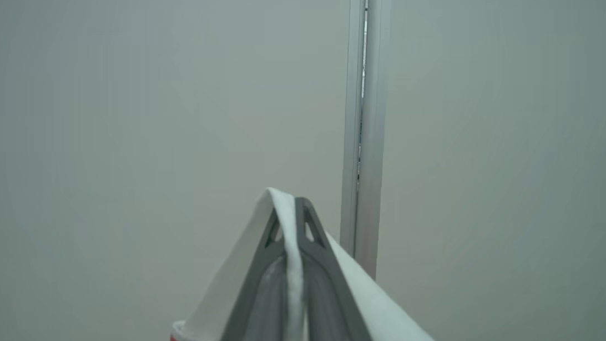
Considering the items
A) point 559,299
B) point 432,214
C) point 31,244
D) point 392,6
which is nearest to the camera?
point 31,244

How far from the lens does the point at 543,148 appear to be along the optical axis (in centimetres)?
55.7

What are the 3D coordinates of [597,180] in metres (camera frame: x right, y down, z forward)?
(0.622, 0.020, 0.549)

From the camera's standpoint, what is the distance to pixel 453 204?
53.4 centimetres

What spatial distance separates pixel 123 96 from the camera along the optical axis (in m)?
0.394

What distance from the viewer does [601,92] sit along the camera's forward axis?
57.0 cm

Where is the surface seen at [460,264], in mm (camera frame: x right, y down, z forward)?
(321, 192, 541)

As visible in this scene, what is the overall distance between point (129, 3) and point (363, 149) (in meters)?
0.423

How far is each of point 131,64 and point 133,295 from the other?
348 millimetres

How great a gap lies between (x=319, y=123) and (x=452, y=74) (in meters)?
0.274

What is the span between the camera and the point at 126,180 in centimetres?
39.7

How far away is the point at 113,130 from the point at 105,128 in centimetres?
1.2

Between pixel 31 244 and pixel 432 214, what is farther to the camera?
pixel 432 214

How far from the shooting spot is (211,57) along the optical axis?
0.423 m

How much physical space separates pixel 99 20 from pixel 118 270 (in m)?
0.365

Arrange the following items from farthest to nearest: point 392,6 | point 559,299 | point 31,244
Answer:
point 559,299 → point 392,6 → point 31,244

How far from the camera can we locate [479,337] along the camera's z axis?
0.557 metres

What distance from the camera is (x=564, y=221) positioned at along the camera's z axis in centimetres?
56.9

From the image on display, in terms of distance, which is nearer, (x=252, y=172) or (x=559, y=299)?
(x=252, y=172)

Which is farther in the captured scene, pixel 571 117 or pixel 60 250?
pixel 571 117

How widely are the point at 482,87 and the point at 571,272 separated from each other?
0.499 meters

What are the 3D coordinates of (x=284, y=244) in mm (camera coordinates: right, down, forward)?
(-5, 22, 79)

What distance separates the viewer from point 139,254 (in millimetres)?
402
